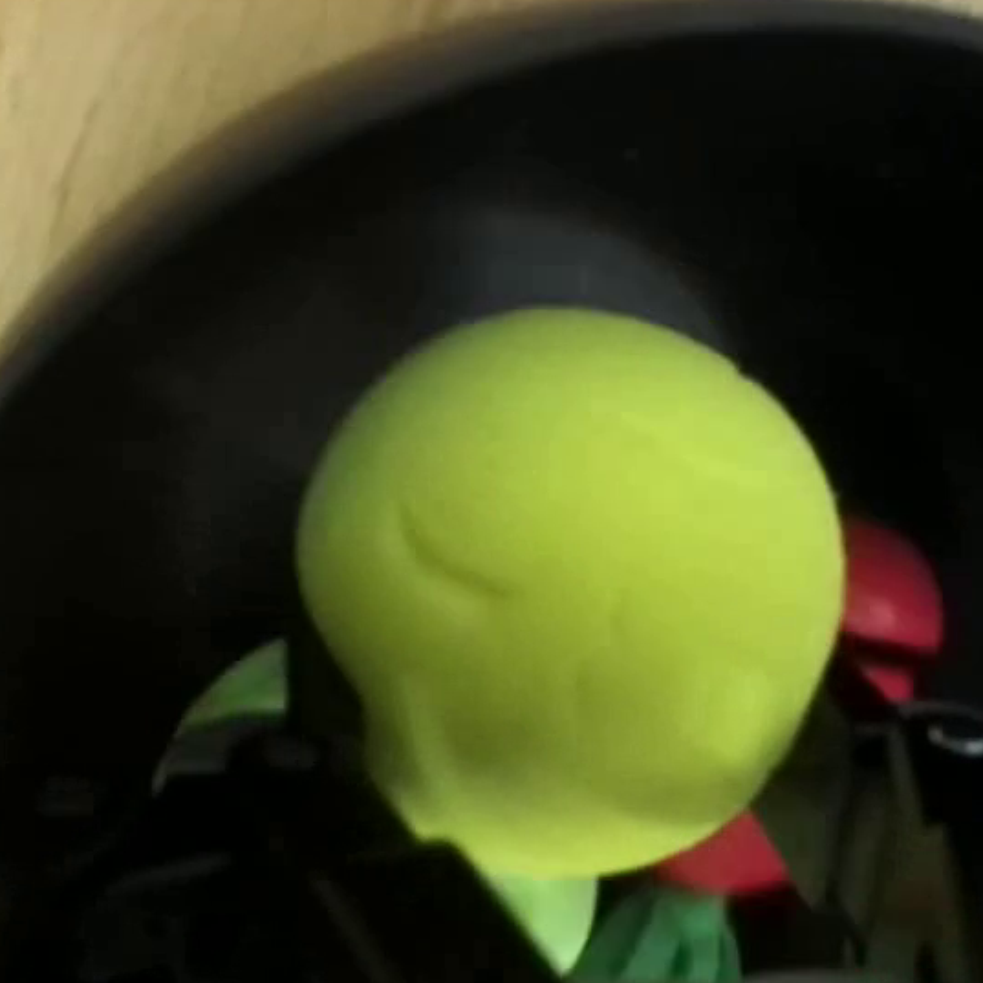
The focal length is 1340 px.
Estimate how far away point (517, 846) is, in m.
0.141
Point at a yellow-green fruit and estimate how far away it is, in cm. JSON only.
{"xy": [572, 522], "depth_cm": 13.2}
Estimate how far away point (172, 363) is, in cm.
17.9
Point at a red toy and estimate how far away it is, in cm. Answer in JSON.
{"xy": [892, 586], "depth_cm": 19.3}
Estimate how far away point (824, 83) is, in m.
0.144
